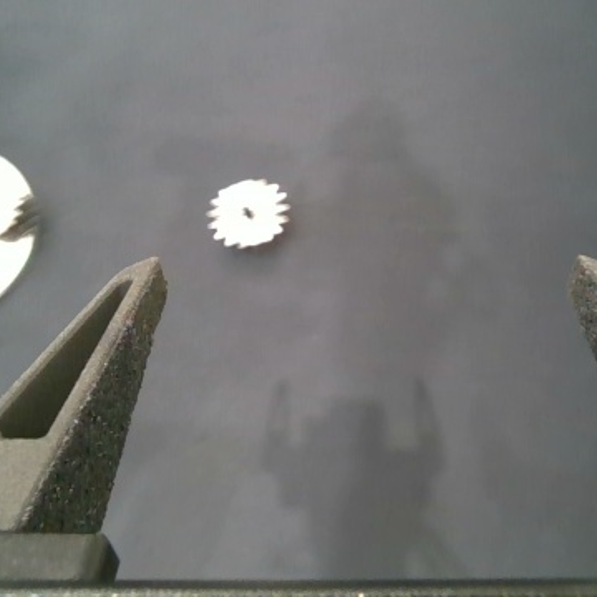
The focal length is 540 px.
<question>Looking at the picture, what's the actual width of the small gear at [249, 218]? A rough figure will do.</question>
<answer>about 58 mm</answer>
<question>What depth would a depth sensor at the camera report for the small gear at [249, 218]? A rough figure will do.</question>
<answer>about 402 mm</answer>
